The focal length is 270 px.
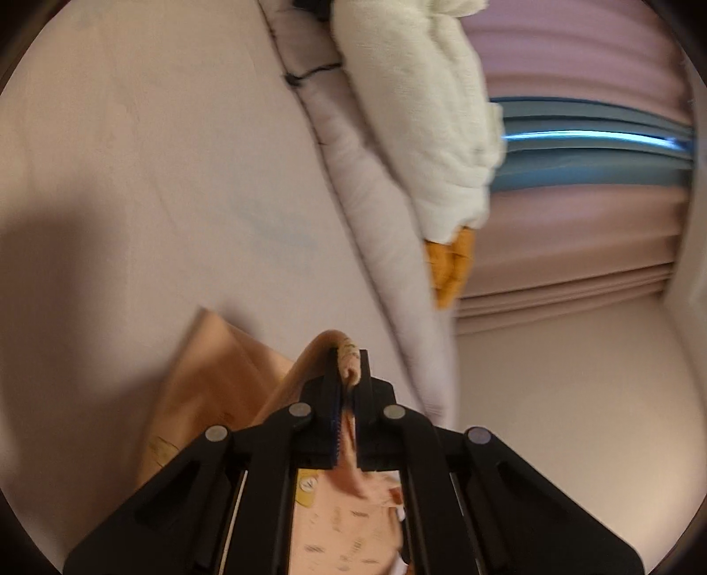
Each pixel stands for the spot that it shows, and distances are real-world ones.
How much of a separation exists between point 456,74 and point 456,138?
3.04 inches

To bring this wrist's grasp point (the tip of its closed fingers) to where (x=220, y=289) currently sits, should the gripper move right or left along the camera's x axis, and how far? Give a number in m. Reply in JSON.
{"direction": "left", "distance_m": 0.080}

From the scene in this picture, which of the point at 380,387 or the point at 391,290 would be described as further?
the point at 391,290

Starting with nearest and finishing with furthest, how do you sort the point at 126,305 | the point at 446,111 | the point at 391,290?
1. the point at 126,305
2. the point at 446,111
3. the point at 391,290

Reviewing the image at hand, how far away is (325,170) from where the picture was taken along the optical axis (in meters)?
0.308

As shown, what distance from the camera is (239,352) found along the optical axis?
142 mm

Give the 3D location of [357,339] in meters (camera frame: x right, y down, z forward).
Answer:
(0.003, 0.060, 0.334)

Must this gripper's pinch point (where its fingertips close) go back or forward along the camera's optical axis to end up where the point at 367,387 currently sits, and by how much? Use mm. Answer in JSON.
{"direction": "back", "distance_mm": 40}

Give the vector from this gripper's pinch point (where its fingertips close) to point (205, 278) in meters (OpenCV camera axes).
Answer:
(-0.084, -0.042, 0.007)

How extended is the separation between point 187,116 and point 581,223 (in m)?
1.542

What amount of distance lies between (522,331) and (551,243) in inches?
23.35

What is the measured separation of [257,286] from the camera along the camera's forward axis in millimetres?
181

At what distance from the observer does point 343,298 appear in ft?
1.026

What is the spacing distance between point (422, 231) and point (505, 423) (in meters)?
1.192

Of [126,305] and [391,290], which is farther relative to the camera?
[391,290]

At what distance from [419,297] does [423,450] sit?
375 mm

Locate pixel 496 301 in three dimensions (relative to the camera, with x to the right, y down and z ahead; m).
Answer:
(0.795, 0.060, 1.373)

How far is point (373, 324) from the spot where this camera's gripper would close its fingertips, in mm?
264

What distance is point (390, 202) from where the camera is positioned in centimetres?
34.0

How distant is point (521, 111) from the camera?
74.2cm

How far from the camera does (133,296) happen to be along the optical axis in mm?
92

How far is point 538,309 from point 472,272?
1.782ft

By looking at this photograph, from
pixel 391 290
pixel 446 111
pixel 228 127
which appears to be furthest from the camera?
pixel 391 290

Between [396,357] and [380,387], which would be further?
[396,357]

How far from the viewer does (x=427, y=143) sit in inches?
10.20

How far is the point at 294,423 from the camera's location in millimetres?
69

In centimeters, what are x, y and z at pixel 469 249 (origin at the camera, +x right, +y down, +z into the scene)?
(27.3, -9.8, 59.8)
